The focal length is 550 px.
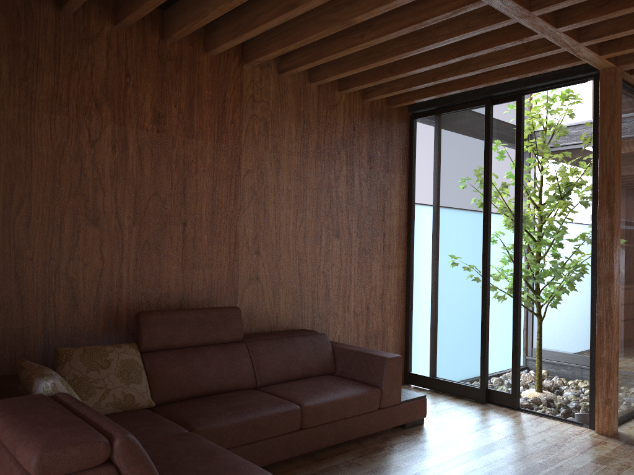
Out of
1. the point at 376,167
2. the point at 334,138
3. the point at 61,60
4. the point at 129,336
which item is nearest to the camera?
the point at 61,60

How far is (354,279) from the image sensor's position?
4.21 metres

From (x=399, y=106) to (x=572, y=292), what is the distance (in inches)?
111

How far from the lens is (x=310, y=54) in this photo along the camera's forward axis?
11.4ft

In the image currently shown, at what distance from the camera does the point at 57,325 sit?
2.78m

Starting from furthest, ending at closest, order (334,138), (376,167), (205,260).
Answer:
(376,167) > (334,138) > (205,260)

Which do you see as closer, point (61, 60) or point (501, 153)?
point (61, 60)

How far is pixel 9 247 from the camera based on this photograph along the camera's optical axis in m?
2.64

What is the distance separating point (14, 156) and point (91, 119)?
43 centimetres

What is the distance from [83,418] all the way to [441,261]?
3149 millimetres

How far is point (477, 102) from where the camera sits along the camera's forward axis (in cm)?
418

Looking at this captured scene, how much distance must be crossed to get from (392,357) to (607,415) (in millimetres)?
1387

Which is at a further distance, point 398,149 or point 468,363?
point 398,149

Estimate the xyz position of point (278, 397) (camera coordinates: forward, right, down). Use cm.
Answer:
(300, -26, 86)

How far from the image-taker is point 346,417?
305 centimetres

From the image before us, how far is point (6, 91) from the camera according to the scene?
263cm

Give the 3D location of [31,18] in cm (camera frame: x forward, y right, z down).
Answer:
(270, -145, -110)

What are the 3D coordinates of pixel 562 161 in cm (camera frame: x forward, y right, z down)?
(580, 250, -84)

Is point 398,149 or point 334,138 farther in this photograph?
point 398,149

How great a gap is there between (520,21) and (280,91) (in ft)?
5.27

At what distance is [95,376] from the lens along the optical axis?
2555 millimetres

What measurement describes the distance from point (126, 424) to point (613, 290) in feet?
9.43

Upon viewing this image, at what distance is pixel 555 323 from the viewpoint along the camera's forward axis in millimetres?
5799
